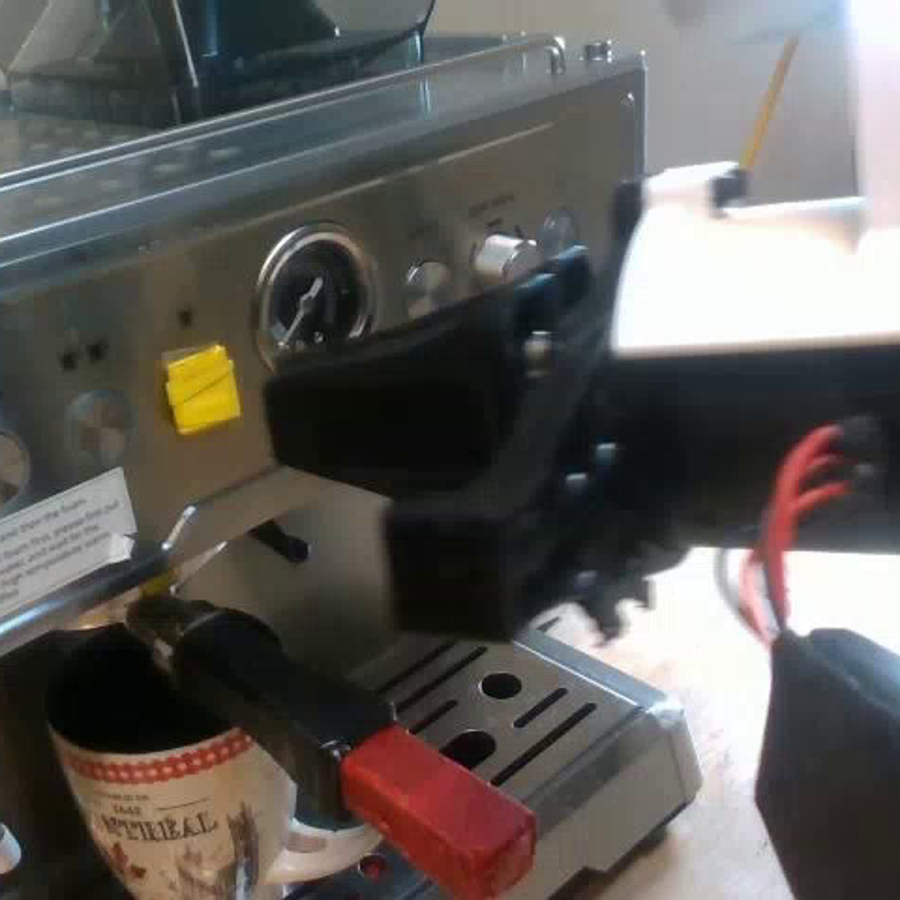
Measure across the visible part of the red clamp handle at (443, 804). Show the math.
Actual size ≈ 2.4 cm
Endpoints: (405, 855), (469, 772)
Apparent size = √((469 − 405)² + (855 − 772)²) = 105 px
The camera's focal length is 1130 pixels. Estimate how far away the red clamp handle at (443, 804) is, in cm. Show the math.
Depth = focal length × actual size / apparent size = 1130 × 2.4 / 105 = 25.8 cm
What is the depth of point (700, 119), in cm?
98.7
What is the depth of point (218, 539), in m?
0.32
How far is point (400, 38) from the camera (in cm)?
41.2
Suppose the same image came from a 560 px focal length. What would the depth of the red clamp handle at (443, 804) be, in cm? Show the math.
Depth = focal length × actual size / apparent size = 560 × 2.4 / 105 = 12.8 cm
